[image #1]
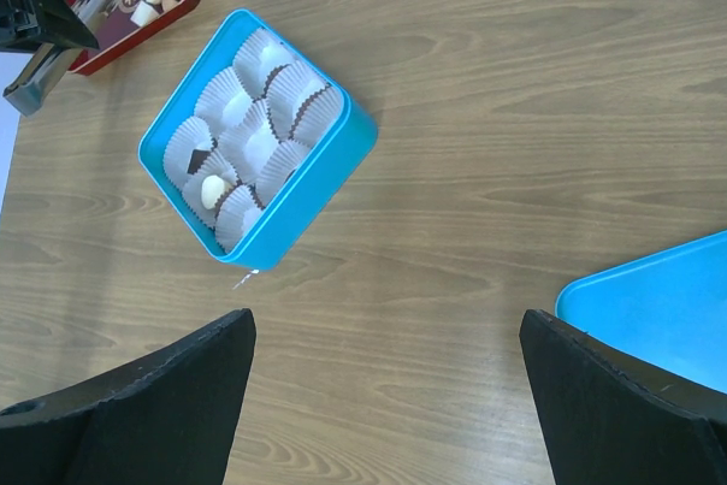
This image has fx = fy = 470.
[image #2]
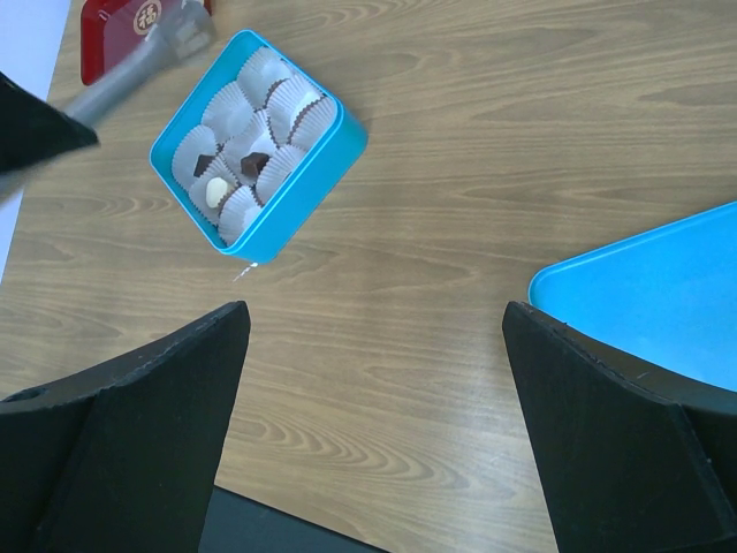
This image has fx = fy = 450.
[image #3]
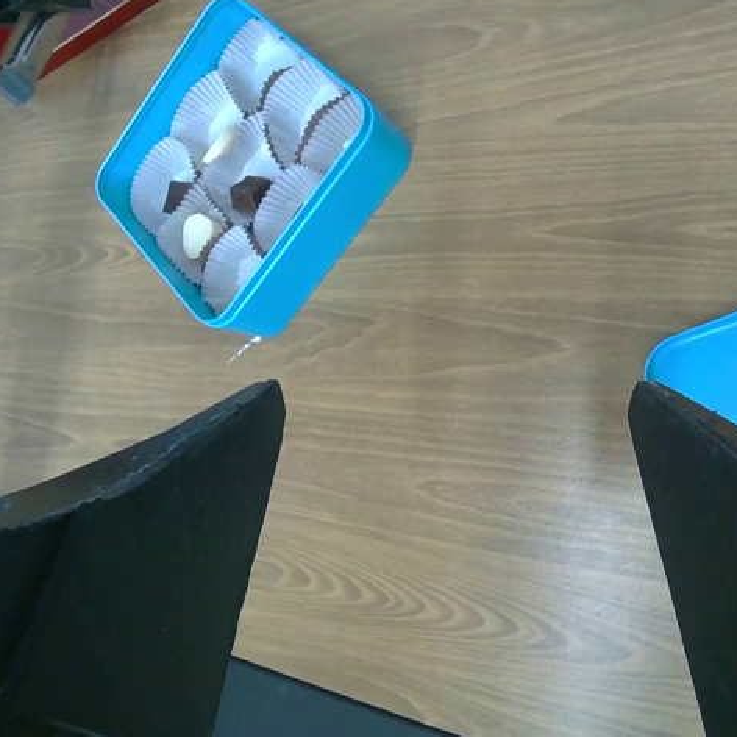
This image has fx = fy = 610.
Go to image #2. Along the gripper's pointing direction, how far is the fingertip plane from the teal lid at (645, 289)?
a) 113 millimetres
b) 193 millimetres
a) 113 millimetres

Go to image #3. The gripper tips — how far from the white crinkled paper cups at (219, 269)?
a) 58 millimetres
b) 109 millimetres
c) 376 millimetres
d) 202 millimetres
c) 376 millimetres

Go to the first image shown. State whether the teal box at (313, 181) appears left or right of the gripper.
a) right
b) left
b) left

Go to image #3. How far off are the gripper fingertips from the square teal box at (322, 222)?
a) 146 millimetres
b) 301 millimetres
b) 301 millimetres

